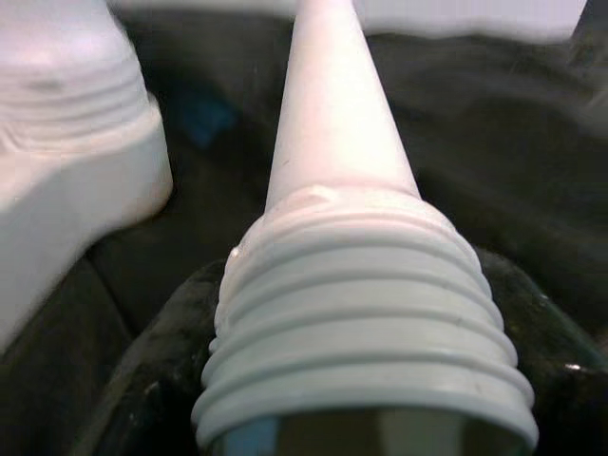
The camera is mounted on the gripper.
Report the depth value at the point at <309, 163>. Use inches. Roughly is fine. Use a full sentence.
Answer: From where the picture was taken, the point at <309, 163> is about 3 inches away.
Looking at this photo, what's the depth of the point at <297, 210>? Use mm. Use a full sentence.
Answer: The camera is separated from the point at <297, 210> by 61 millimeters.
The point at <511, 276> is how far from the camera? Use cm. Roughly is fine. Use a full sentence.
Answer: Measured from the camera, the point at <511, 276> is 7 centimeters away.
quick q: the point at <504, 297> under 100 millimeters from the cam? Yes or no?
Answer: Yes.
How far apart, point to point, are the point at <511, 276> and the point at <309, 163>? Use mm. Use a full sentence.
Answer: From the point at <511, 276> to the point at <309, 163> it is 42 millimeters.
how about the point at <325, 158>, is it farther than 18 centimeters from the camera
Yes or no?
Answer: No.
